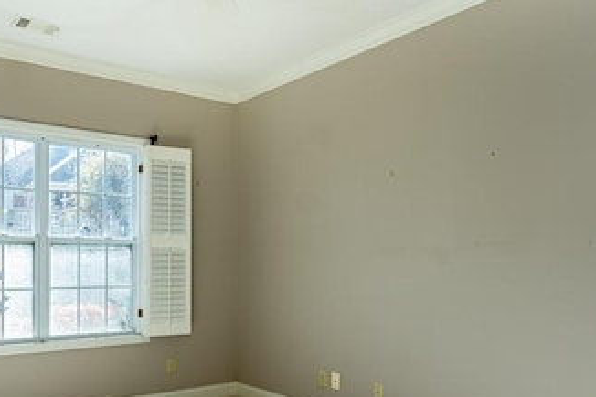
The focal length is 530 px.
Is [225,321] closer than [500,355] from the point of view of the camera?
No

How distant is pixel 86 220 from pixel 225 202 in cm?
129

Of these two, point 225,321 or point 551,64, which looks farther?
point 225,321

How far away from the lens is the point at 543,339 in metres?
2.89

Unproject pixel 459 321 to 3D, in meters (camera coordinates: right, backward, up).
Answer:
(0.91, -3.21, -0.73)

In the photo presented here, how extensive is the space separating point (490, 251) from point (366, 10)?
1622 mm

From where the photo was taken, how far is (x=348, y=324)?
380 cm

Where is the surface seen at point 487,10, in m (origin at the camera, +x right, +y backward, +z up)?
(1.00, -3.29, 1.02)

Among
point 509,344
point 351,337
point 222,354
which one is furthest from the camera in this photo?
point 222,354

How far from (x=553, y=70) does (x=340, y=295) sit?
1852mm

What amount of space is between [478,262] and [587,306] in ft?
1.88

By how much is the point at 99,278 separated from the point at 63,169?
90cm

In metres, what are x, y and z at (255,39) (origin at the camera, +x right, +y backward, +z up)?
(-0.33, -3.81, 1.09)

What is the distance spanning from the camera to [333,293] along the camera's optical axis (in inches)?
155

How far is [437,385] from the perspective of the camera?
3259mm

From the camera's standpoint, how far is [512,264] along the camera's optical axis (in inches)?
120

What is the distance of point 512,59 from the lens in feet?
10.4

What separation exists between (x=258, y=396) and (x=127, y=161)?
2.28 meters

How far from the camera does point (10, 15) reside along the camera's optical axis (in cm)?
317

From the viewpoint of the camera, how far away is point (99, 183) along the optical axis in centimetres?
406

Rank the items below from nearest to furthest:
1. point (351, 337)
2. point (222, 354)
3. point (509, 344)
point (509, 344) < point (351, 337) < point (222, 354)

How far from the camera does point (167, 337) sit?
4.20 m

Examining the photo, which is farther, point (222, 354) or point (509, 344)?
point (222, 354)
